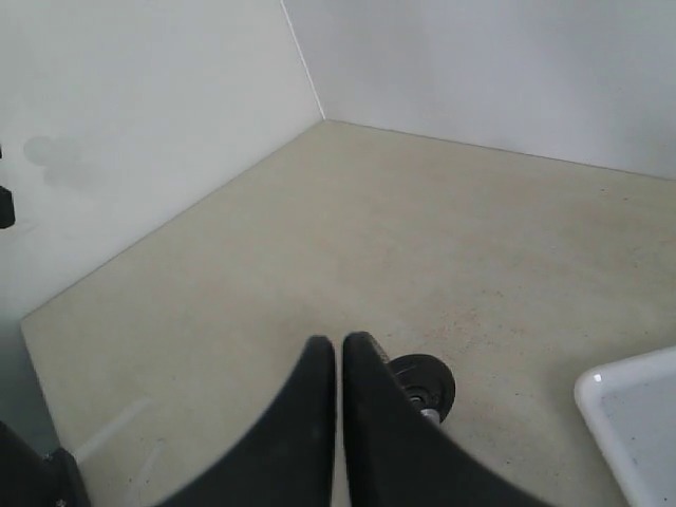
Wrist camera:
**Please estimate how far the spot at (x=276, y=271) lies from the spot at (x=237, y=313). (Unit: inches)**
3.4 in

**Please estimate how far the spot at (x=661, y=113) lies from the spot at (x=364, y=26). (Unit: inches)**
19.3 in

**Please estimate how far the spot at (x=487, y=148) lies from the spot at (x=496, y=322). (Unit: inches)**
15.5 in

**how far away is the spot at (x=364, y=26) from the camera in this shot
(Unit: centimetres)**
89.9 cm

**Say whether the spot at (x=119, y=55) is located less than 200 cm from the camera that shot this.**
yes

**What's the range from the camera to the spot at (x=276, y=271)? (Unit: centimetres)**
75.9 cm

